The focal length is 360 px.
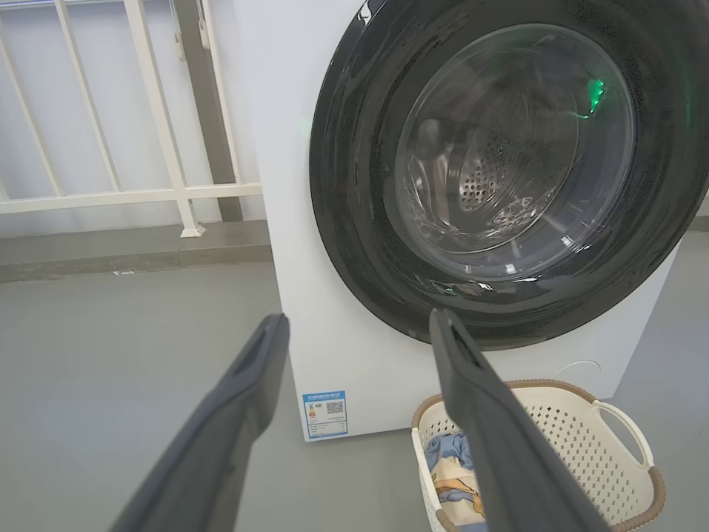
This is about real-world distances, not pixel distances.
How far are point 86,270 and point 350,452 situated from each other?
99.1 centimetres

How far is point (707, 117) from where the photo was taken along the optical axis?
35.1cm

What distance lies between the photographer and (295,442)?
1.971 ft

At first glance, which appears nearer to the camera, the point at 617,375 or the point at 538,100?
the point at 538,100

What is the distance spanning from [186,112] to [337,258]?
826 millimetres

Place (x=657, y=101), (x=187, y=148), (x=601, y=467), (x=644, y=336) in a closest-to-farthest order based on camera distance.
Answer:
(x=657, y=101), (x=601, y=467), (x=644, y=336), (x=187, y=148)

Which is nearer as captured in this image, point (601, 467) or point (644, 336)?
point (601, 467)

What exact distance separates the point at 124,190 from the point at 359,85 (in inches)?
42.96

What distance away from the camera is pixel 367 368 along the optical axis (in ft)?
1.693

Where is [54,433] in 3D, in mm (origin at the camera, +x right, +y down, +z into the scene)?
(-514, 287, 631)

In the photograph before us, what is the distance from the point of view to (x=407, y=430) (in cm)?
60.5

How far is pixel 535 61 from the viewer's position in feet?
1.208

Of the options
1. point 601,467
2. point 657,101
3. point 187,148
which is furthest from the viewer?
point 187,148

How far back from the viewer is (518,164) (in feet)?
1.454

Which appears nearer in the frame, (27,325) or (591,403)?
(591,403)

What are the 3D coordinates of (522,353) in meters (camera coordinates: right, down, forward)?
(0.253, 0.133, 0.546)

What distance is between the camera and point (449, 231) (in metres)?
0.466

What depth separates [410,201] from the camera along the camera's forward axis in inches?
16.91

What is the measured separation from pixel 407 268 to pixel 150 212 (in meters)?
1.094

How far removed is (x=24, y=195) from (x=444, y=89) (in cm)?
131.1

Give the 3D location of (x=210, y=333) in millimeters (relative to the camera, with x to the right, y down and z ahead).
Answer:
(-333, 155, 858)

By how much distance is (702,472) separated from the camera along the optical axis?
0.511m

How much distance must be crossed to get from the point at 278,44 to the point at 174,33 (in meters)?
0.778
